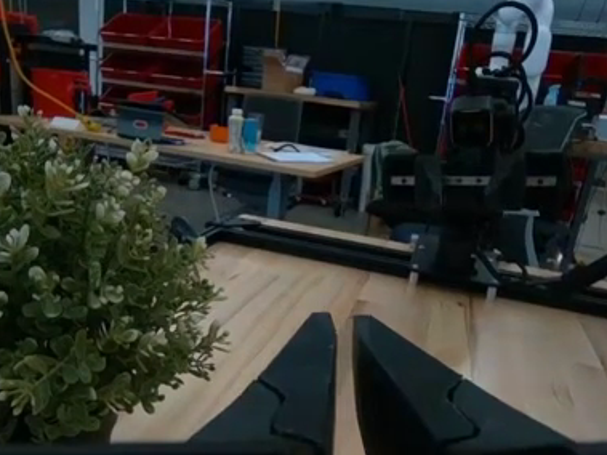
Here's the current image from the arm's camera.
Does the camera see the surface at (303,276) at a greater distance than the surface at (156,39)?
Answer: Nope.
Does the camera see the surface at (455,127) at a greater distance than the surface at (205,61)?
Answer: Nope.
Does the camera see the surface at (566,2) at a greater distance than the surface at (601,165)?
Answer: Yep.
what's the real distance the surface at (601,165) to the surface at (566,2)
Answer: Around 2.66 metres.
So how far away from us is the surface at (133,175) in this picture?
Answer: Around 0.25 metres.
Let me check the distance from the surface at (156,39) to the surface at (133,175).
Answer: Around 4.52 metres.
